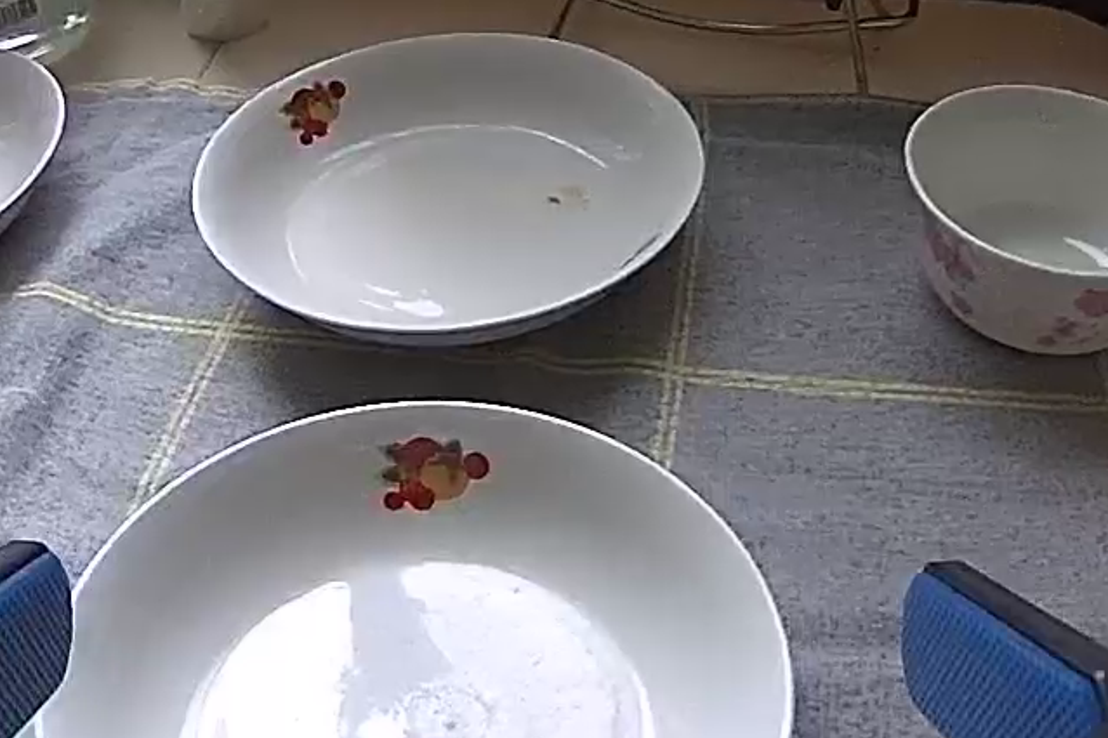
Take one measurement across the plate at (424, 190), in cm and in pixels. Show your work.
True size ≈ 17.8 cm
Edges: (193, 190), (699, 190)
Apparent size = 699 - 193 = 506 px
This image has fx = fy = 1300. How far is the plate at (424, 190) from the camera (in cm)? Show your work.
Depth = focal length * true size / apparent size = 1300 * 17.8 / 506 = 45.7 cm
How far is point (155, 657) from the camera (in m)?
0.319
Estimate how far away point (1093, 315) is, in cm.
37.4
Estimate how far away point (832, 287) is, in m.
0.440
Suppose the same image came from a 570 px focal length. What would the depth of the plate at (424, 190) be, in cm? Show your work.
Depth = focal length * true size / apparent size = 570 * 17.8 / 506 = 20.1 cm
